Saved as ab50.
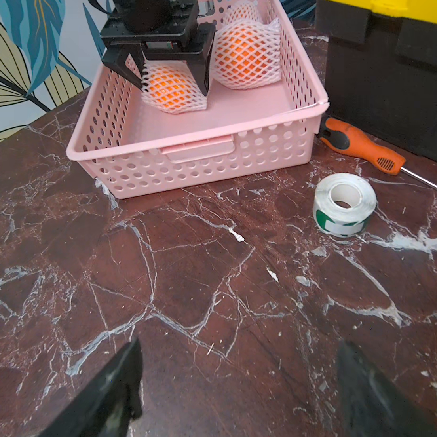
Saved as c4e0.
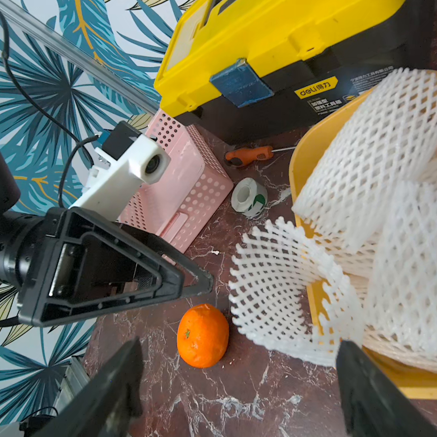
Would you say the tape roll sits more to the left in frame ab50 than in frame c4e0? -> no
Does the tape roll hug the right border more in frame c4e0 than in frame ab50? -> no
